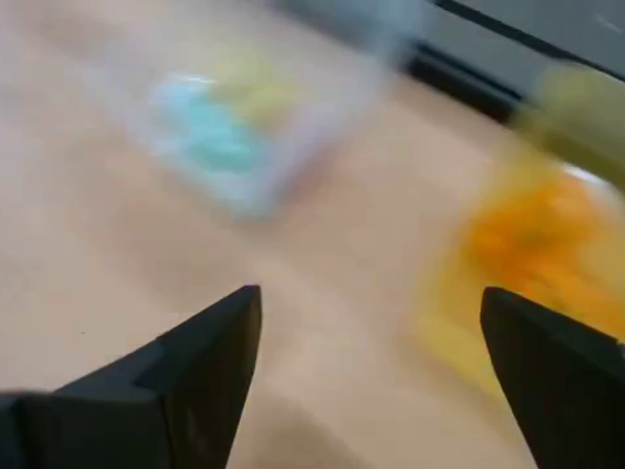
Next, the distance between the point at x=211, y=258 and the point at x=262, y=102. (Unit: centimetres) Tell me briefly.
Straight line: 12 cm.
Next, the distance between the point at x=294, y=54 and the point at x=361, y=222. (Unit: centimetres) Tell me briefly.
Straight line: 15 cm.
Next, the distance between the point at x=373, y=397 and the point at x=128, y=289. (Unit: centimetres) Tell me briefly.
Straight line: 15 cm.
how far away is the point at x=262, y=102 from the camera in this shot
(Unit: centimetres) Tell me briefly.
Roughly 31 cm.
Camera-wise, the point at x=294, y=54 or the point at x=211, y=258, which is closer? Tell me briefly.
The point at x=211, y=258 is nearer.
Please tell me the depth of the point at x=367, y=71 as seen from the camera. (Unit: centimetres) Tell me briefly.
Its depth is about 32 cm.
